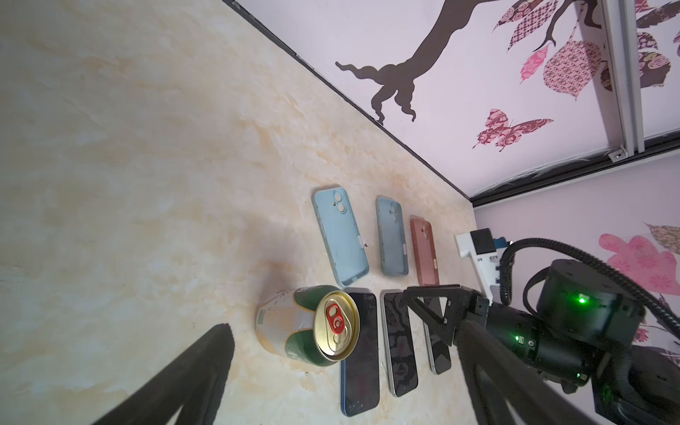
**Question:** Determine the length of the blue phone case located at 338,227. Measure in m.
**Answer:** 0.152

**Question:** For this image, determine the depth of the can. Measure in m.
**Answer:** 0.202

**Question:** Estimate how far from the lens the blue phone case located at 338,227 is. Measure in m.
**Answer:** 0.405

